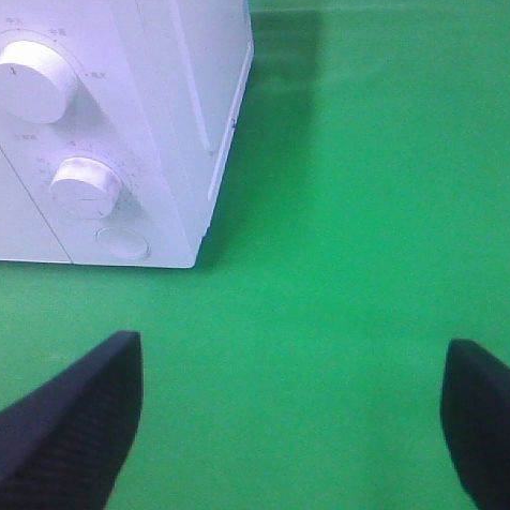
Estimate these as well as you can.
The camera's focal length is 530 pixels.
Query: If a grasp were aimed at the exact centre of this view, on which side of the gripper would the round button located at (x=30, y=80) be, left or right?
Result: left
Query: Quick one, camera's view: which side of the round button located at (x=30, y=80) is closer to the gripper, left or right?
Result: right
